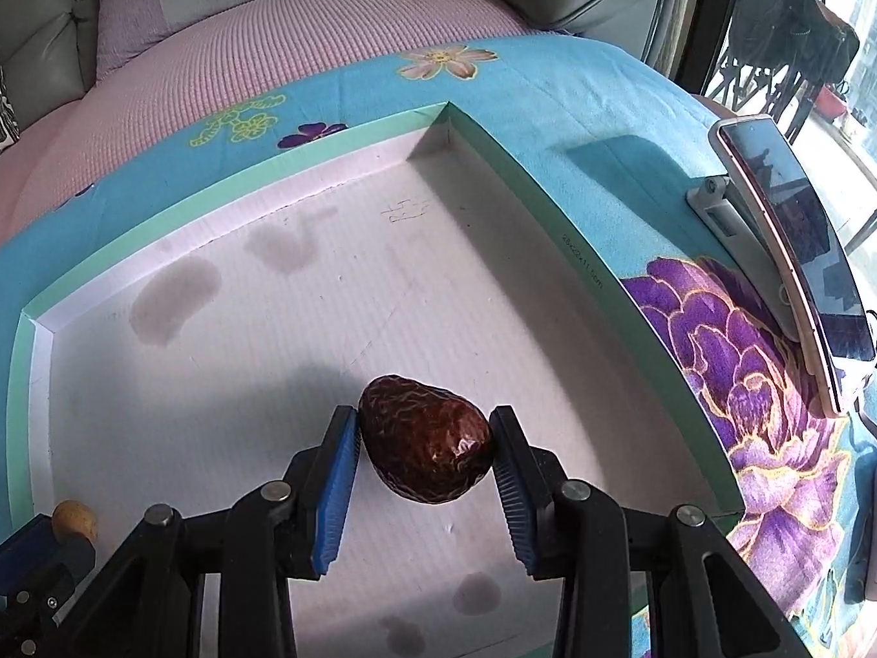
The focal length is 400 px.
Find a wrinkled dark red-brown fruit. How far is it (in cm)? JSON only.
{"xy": [426, 438], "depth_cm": 10.1}
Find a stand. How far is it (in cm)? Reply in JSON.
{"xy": [743, 237], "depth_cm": 16.9}
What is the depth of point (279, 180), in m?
0.187
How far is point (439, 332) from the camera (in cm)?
15.9
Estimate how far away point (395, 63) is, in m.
0.279
